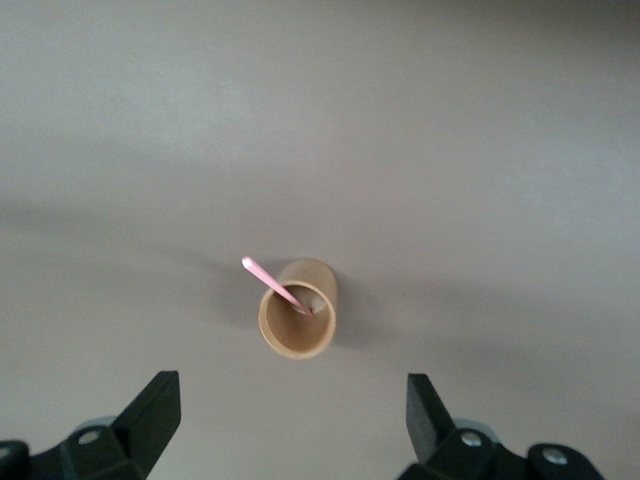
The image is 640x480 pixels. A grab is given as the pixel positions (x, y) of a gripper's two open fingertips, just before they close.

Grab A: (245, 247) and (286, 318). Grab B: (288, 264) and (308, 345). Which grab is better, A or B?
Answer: A

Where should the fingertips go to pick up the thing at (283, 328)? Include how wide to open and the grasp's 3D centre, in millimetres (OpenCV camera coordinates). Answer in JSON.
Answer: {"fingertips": [[264, 291], [336, 323]], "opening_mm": 90, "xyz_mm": [-25, 74, 438]}

